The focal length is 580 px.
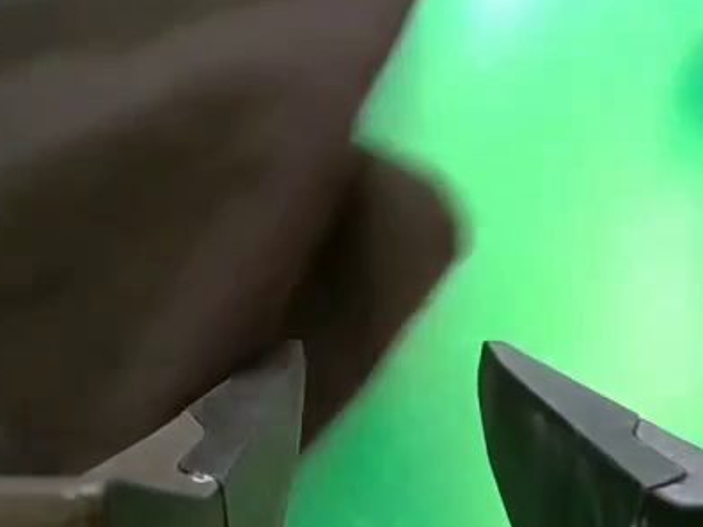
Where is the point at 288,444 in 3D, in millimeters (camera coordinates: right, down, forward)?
(-10, 29, 90)

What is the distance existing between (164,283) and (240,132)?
0.132 ft

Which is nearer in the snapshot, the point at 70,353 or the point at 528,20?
the point at 70,353

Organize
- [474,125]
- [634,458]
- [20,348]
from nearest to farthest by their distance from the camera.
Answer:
[634,458], [20,348], [474,125]

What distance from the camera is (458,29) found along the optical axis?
17.6 centimetres

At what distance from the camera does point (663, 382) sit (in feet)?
0.544

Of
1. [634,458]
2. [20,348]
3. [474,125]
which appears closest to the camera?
[634,458]

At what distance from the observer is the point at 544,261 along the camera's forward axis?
0.540ft

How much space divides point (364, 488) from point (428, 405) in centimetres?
2.6

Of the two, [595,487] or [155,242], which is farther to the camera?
[155,242]

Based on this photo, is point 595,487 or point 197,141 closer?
point 595,487

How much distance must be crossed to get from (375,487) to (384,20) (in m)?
0.122

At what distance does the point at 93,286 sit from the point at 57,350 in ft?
0.051

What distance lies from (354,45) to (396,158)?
0.032 meters

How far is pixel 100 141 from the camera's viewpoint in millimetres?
127

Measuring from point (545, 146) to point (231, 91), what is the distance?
9.5 cm

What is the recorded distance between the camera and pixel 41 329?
12.0 centimetres

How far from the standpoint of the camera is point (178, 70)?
0.137 meters

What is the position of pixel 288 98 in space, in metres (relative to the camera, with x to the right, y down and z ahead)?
(-0.016, -0.041, 0.142)

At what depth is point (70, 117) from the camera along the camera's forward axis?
0.128 m

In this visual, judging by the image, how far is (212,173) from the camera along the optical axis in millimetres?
134

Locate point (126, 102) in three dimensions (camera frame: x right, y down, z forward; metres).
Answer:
(-0.053, -0.038, 0.131)

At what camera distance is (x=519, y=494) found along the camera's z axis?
3.35 inches
